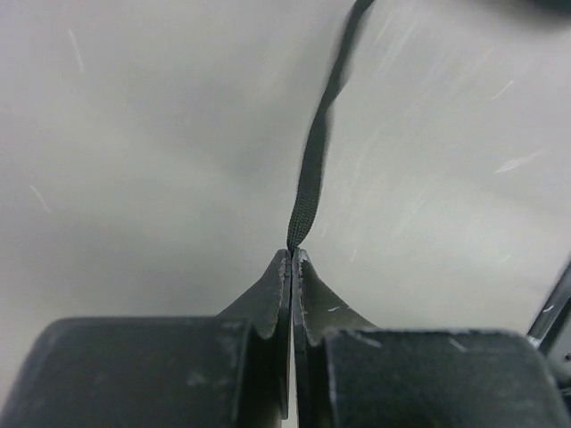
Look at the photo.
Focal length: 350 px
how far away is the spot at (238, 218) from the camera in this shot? 25.7 centimetres.
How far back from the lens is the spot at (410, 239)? 25.8 centimetres.
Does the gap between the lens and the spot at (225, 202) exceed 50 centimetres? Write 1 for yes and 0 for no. 0
